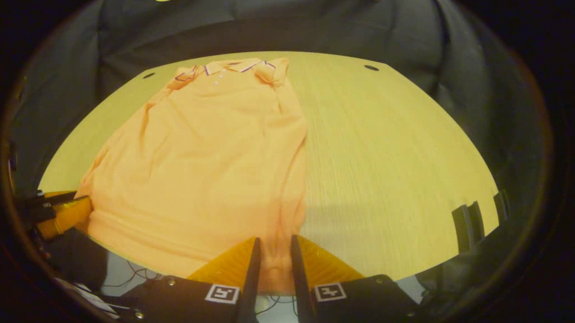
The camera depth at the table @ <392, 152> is 23 centimeters.
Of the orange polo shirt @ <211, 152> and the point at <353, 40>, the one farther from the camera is the point at <353, 40>.
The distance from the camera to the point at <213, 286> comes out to 6 centimeters.
